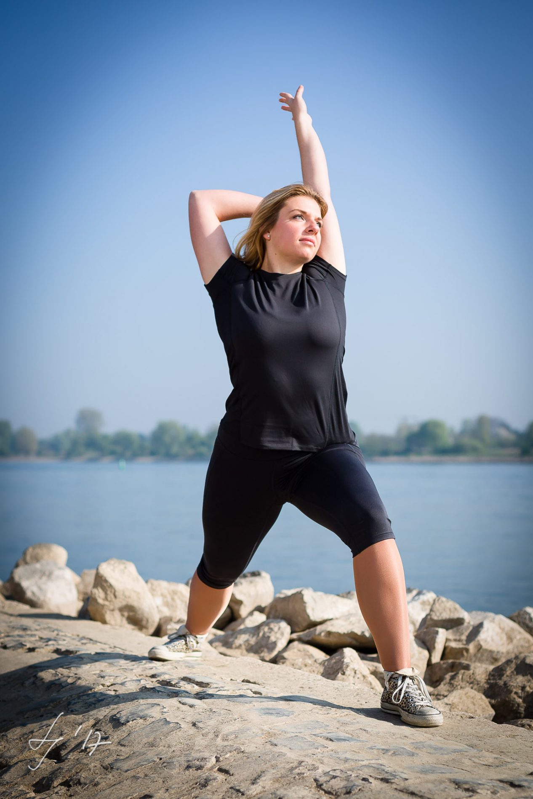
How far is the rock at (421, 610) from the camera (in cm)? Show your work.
Edges: (415, 589), (415, 632)
Actual span ≈ 28.2 cm
Span in the image = 632 - 589 = 43 px
Focal length ≈ 710 px
Depth = focal length × actual span / span in the image = 710 × 28.2 / 43 = 465.6 cm
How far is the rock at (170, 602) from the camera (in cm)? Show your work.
Edges: (147, 588), (189, 588)
Actual span ≈ 28.9 cm
Span in the image = 189 - 147 = 42 px
Depth = focal length × actual span / span in the image = 710 × 28.9 / 42 = 488.5 cm
